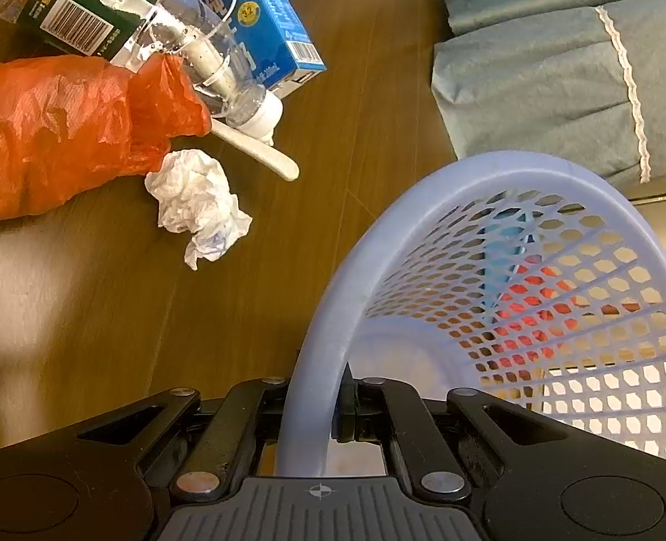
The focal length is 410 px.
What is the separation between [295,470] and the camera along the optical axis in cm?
8.8

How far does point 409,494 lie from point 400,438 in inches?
0.64

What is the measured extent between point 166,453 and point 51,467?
0.89 inches

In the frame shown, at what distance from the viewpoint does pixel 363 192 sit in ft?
1.296

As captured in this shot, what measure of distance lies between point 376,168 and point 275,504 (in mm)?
412

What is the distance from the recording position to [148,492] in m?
0.053

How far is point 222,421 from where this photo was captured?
0.259ft

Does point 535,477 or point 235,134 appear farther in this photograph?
point 235,134

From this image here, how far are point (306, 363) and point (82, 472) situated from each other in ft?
0.174

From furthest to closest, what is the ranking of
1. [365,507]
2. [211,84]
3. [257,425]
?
[211,84], [257,425], [365,507]

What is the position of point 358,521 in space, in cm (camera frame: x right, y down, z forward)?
(0.5, 3.5, 5.2)

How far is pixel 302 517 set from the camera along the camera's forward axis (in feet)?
0.172

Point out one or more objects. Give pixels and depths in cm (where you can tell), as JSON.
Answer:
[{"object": "crumpled tissue", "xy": [198, 203]}, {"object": "orange plastic bag", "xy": [14, 144]}, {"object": "blue milk carton", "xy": [276, 26], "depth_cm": 22.6}, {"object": "brown wood floor", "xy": [41, 322]}]

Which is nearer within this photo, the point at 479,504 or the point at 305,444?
the point at 479,504

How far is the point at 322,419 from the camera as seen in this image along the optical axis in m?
0.089

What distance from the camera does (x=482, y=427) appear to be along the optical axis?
3.08 inches

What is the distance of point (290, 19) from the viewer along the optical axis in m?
0.238

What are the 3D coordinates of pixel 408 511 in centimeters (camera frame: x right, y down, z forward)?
(1.3, 3.5, 5.4)
